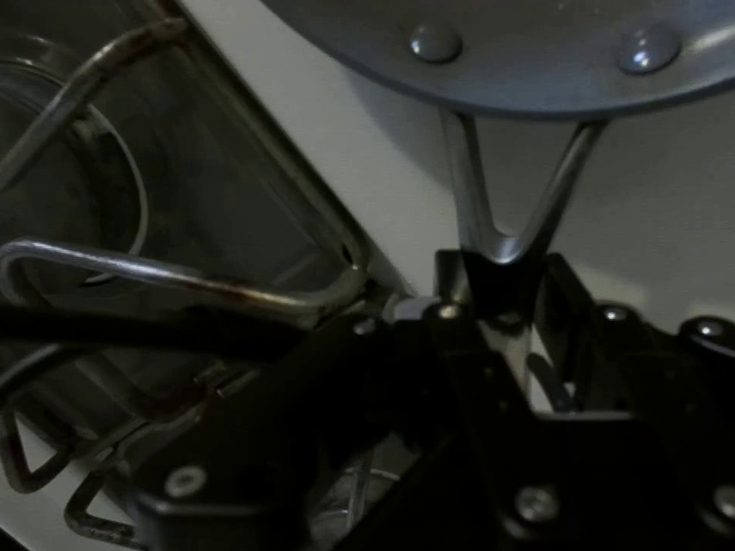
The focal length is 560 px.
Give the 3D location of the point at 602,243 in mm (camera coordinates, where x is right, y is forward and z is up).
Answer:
(81, 188, 11)

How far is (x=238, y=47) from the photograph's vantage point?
19.0cm

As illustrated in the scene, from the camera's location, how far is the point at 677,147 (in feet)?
0.556

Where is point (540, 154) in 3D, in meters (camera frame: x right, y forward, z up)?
(0.057, 0.181, 0.040)

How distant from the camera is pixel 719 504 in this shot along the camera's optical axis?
67 mm

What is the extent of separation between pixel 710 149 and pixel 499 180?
6.6 centimetres

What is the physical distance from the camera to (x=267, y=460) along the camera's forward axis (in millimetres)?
85

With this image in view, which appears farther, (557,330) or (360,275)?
(360,275)

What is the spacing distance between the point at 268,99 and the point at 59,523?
0.913 feet

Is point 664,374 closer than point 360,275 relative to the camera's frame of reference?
Yes

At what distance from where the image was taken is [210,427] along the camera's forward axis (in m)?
0.092

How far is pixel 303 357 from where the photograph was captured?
0.111 meters

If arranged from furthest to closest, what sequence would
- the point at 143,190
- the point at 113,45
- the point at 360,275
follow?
the point at 143,190, the point at 360,275, the point at 113,45

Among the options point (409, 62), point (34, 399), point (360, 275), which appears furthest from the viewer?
point (34, 399)

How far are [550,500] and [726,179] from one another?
0.149 m

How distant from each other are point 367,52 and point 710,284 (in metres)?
0.141

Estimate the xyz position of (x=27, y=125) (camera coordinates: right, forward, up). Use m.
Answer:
(-0.123, 0.214, 0.055)

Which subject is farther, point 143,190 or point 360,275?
point 143,190

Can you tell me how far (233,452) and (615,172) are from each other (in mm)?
149

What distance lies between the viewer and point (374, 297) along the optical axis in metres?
0.220

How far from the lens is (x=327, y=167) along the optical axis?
0.201 metres

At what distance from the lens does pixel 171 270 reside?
198mm

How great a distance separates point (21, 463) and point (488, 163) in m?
0.246
